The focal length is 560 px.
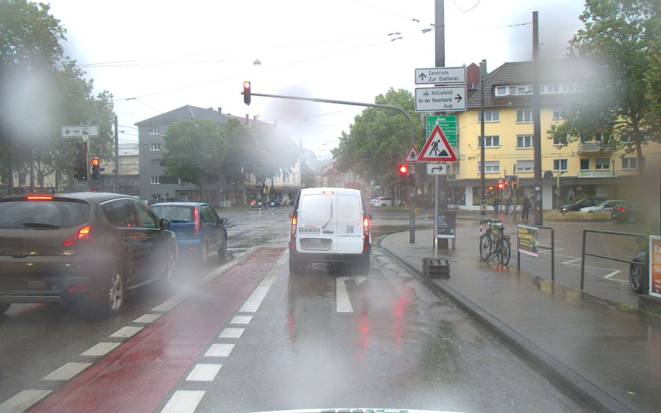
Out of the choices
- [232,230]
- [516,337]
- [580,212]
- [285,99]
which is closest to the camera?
[516,337]

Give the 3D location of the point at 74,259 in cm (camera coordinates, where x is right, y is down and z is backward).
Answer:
(-314, 64, -665)

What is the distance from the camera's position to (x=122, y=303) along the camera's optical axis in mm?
7582

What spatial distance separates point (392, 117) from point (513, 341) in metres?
13.8

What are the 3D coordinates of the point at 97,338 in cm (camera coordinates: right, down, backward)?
(-284, 153, -662)

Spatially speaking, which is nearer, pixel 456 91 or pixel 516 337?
pixel 516 337

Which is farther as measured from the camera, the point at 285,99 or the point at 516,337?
the point at 285,99

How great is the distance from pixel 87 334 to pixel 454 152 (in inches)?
295

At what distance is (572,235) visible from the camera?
27.0 m

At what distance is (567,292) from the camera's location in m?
9.01

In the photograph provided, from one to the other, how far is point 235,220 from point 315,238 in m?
2.58

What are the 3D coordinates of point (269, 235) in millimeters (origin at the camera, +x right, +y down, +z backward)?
(-1354, 628, -11325)

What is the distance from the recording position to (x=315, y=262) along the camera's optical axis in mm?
11358

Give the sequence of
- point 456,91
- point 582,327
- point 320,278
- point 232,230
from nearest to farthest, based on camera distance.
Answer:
1. point 582,327
2. point 320,278
3. point 232,230
4. point 456,91

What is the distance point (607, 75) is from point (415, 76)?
25.1 meters

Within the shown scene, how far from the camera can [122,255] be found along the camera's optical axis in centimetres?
729

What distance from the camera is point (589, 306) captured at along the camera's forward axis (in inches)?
310

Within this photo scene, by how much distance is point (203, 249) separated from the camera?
509 inches

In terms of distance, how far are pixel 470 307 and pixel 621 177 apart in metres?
60.3

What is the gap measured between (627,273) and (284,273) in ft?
20.5

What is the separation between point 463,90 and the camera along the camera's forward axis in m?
18.9

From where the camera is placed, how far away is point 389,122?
1928cm

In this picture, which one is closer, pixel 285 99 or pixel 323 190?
pixel 323 190
